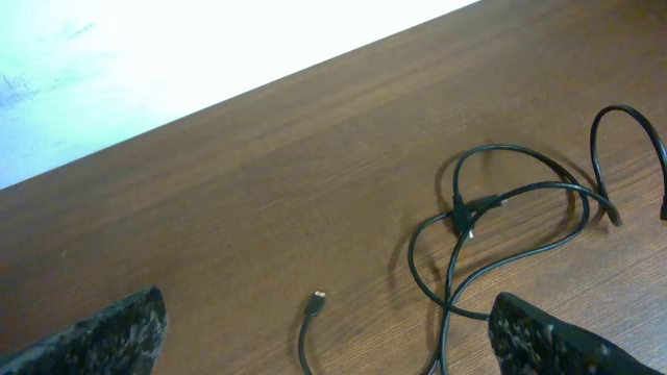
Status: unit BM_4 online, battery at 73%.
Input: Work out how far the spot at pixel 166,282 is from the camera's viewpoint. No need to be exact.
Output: Its depth is about 0.40 m.
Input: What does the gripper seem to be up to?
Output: It seems to be getting ready to handle or pick up the loose cables, though it isn't clearly holding anything yet.
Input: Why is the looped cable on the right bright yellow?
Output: It isn't yellow; the looped cable is dark, close to black.
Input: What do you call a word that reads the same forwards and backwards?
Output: A palindrome
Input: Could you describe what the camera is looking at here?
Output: Dark, thin cables with small connectors lie loosely looped on a brown wood-grain surface. A bright, pale area fills the upper left corner. Two dark, textured gripper tips poke in along the bottom edge.
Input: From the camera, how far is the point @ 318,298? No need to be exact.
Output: I'd say 0.37 m.
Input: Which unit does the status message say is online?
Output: The message says unit BM_4 is online.
